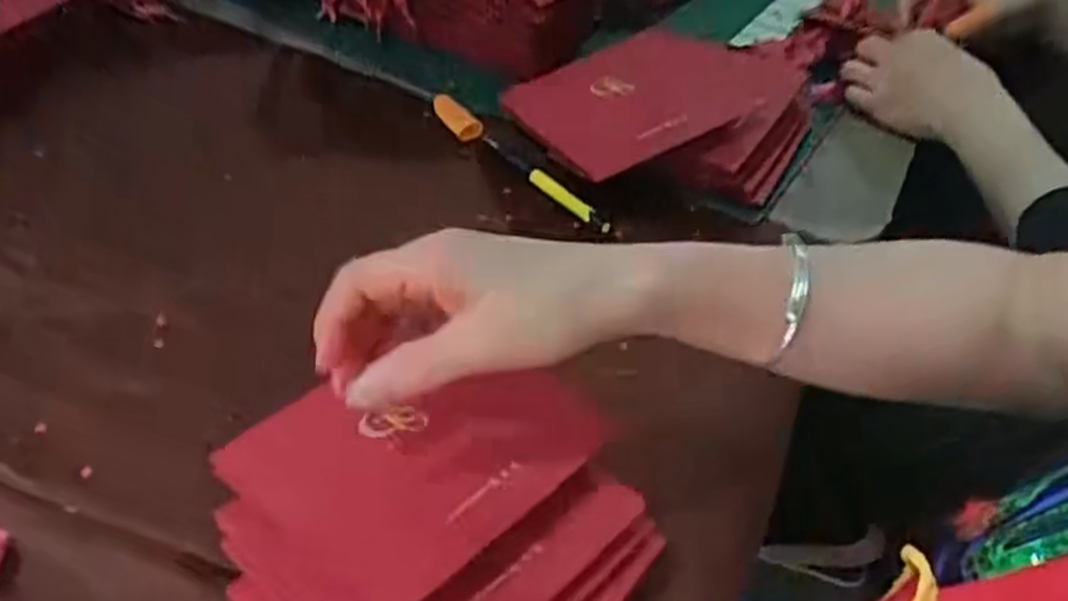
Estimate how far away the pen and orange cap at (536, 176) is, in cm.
64.0
